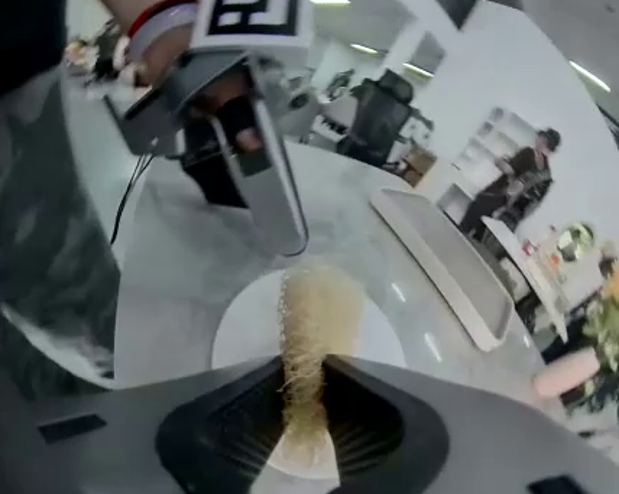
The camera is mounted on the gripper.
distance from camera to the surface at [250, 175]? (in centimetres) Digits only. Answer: 12.4
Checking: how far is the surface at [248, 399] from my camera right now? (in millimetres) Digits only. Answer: 66
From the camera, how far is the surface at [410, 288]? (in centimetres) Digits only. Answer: 25.9
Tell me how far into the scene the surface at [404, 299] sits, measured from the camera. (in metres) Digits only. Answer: 0.239
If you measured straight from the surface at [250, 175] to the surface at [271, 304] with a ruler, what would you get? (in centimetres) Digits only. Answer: 9.6
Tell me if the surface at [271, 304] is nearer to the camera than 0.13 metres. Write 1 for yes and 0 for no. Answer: 0
